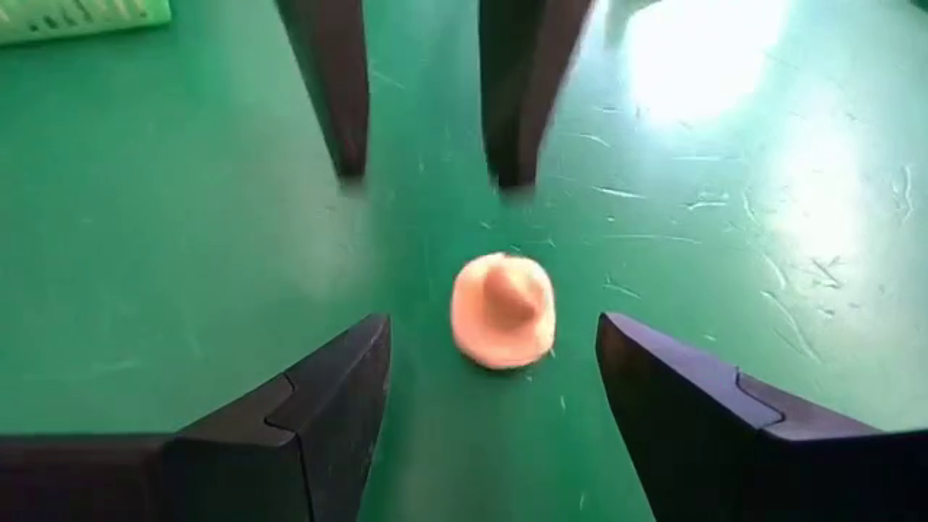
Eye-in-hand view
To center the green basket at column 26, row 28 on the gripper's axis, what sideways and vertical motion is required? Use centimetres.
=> left 19.9, up 7.8
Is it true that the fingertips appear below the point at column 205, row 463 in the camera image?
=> no
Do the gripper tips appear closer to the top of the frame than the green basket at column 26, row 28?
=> no
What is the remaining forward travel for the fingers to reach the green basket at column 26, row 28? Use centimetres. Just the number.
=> 12.9
